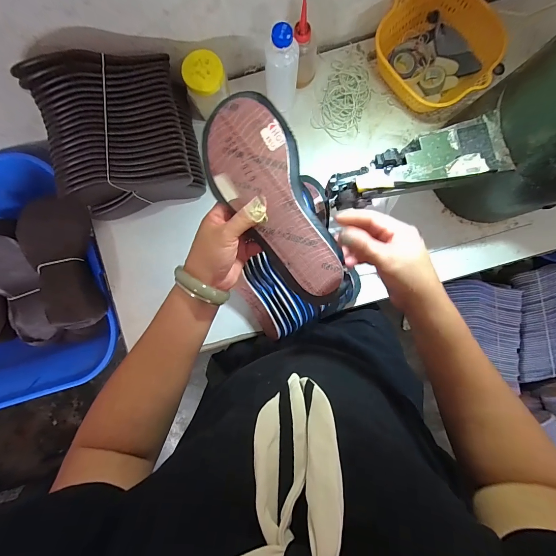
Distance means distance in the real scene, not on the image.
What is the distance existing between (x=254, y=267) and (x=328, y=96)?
0.384m

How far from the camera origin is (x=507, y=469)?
28.5 centimetres

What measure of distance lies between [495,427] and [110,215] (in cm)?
68.1

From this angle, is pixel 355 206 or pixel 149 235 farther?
pixel 149 235

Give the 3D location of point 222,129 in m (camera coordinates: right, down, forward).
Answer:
(-0.063, -0.167, 0.335)

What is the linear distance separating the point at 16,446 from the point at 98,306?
1.375 metres

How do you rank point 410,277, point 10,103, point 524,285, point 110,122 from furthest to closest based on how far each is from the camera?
1. point 524,285
2. point 10,103
3. point 110,122
4. point 410,277

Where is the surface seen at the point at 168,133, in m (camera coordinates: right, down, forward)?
(-0.185, -0.244, 0.505)

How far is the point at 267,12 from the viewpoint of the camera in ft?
1.635

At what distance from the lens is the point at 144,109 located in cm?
50.2

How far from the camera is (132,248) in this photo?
63.1 cm

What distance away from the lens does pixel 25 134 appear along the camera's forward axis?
0.620 meters

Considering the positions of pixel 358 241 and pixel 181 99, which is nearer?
pixel 358 241

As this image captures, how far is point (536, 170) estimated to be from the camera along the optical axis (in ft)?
1.345

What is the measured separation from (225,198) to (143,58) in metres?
0.348

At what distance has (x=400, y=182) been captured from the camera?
0.437 metres

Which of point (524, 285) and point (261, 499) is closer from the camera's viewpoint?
point (261, 499)

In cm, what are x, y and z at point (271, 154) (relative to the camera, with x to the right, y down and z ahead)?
(-0.7, -13.5, 32.6)

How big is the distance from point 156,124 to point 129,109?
0.045 metres

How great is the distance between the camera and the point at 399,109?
0.617m

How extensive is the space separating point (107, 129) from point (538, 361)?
143.8cm

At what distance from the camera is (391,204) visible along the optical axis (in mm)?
608

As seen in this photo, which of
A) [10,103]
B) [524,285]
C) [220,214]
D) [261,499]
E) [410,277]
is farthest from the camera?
[524,285]
